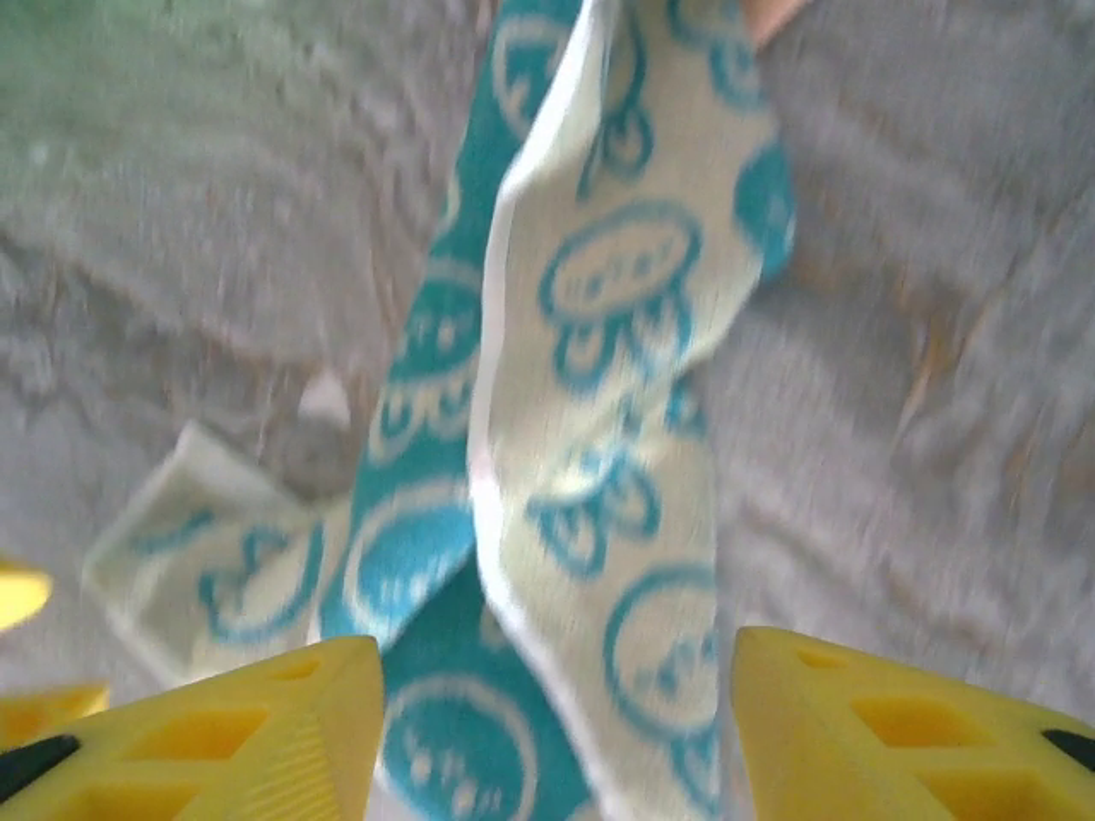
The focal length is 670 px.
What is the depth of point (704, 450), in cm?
20.6
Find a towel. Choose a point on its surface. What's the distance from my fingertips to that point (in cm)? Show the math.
Where the fingertips would meet: pixel (557, 664), depth ≈ 9.3 cm
Towel: pixel (519, 543), depth ≈ 20.0 cm
Ahead = object depth - fingertip depth = 20.0 - 9.3 = 10.7 cm
Right of the fingertips ≈ -1.0 cm
Down from the fingertips ≈ 0.4 cm
Total distance = sqrt(ahead^2 + right^2 + down^2) = sqrt(10.7^2 + (-1.0)^2 + 0.4^2) = 10.8 cm
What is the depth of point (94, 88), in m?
0.279
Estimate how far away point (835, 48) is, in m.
0.211
